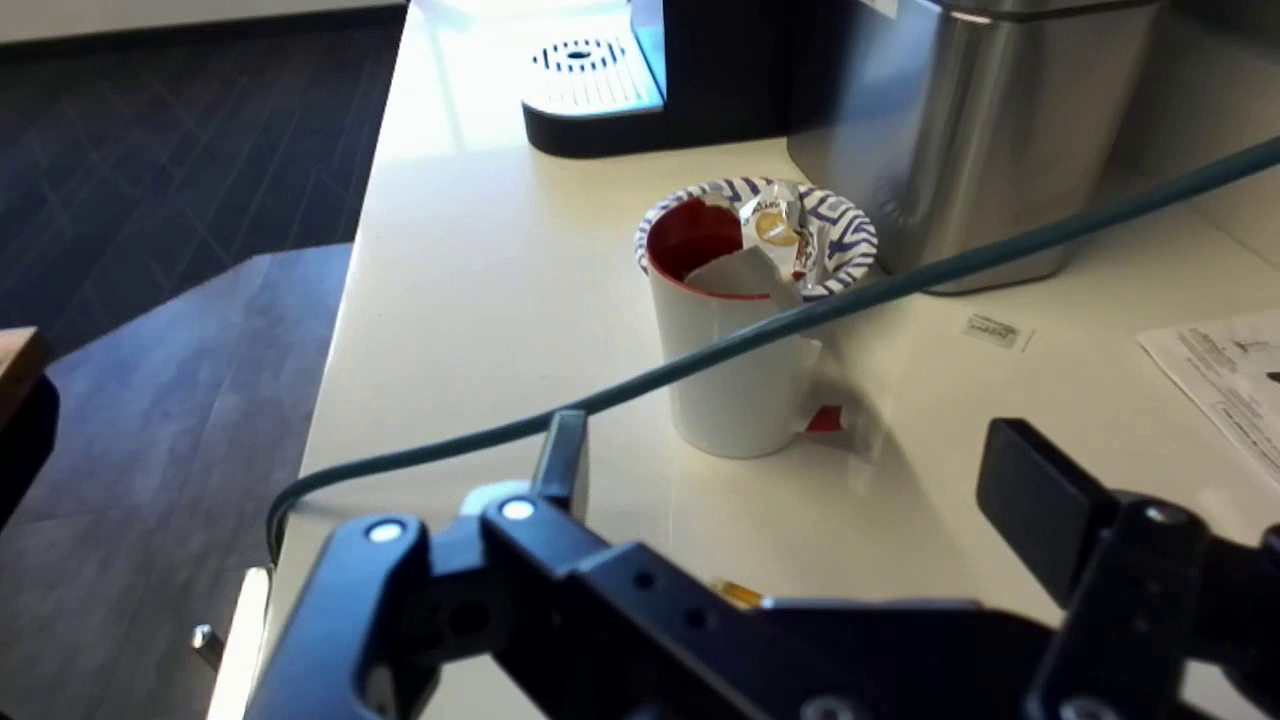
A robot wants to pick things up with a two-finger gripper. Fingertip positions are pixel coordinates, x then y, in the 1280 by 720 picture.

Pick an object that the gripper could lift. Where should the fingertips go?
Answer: [[385, 511], [408, 471]]

